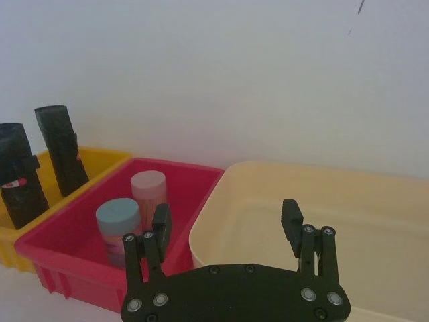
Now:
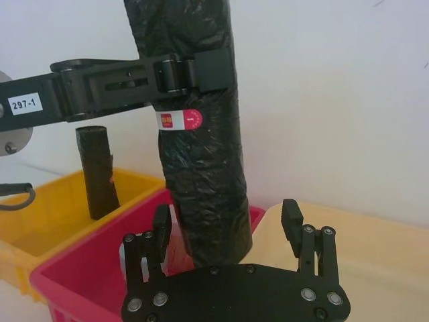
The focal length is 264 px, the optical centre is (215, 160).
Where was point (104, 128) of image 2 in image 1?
[64, 107]
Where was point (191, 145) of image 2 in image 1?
moved
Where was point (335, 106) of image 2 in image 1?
[278, 73]
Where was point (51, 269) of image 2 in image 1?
[33, 238]
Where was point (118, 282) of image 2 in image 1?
[97, 246]
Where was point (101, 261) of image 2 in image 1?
[79, 229]
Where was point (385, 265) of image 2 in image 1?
[325, 207]
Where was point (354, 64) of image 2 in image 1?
[291, 35]
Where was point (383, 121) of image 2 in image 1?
[318, 85]
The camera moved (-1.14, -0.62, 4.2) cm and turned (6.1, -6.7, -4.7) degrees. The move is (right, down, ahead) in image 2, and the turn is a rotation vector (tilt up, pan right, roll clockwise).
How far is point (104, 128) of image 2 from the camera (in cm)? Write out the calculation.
Same point in image 1: (64, 107)
Lens distortion: small
Without the rotation = (64, 107) rotated by (-6.1, 6.7, 4.7) degrees = (108, 128)
Shift in x = 108 - 104 = 4 px, too small to triangulate
Estimated depth ≈ 41.6 cm
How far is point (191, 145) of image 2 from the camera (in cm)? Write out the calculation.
Same point in image 1: it moved, so can't triangulate
Estimated depth ≈ 14.1 cm
